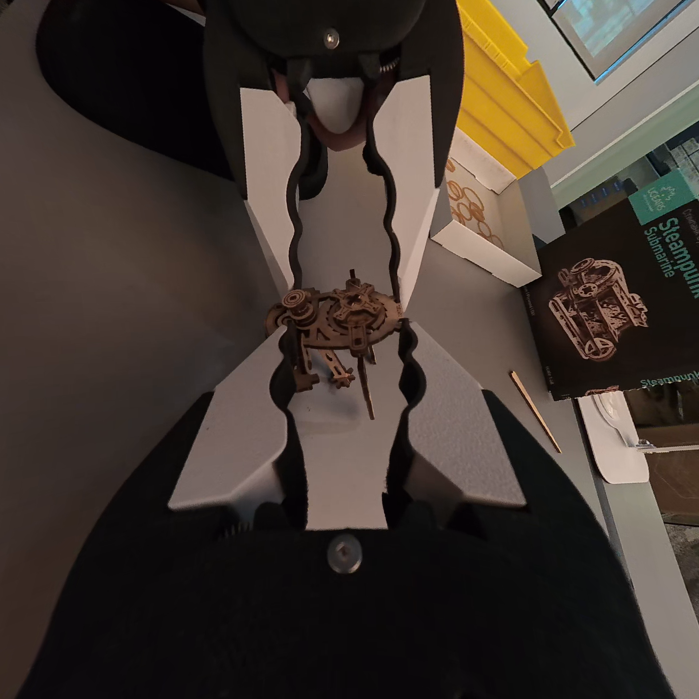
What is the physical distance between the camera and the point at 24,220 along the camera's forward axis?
0.144 meters

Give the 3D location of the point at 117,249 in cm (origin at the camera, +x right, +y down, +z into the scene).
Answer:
(-12.7, -5.5, 16.1)

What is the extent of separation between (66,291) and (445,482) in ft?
0.614

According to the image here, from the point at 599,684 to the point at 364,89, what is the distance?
19.6 cm

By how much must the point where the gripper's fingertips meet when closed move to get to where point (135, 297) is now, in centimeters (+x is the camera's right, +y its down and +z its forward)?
(-11.4, -1.5, 0.5)

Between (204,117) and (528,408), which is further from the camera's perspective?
(528,408)

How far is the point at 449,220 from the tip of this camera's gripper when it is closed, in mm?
223

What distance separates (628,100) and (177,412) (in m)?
3.731

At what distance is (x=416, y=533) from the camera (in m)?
0.053

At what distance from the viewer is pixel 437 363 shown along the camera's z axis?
0.338 ft

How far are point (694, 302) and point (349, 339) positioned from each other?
33.4 centimetres

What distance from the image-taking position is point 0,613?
10.4 centimetres

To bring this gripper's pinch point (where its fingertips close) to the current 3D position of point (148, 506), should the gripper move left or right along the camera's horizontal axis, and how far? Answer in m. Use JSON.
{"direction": "left", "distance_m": 0.040}

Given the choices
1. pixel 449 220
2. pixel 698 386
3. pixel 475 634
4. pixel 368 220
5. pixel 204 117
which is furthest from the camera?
pixel 698 386

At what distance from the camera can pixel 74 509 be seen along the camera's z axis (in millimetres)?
122

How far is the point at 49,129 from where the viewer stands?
16.2cm

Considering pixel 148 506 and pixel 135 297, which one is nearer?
pixel 148 506

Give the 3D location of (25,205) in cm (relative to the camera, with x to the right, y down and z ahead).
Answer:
(-16.1, -7.2, 14.6)

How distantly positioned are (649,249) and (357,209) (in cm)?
29.7

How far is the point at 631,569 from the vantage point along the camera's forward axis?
1.081 ft

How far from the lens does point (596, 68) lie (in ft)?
7.453

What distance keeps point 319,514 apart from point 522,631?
149mm

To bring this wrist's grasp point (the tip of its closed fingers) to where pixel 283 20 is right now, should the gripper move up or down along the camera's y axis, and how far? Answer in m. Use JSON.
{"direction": "up", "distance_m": 0.106}

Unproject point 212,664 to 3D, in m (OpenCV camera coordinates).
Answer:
(-0.018, 0.042, 0.039)

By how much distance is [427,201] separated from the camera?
5.35 inches

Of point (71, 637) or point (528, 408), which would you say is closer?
point (71, 637)

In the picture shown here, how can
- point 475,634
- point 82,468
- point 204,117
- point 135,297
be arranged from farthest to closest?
point 204,117 → point 135,297 → point 82,468 → point 475,634
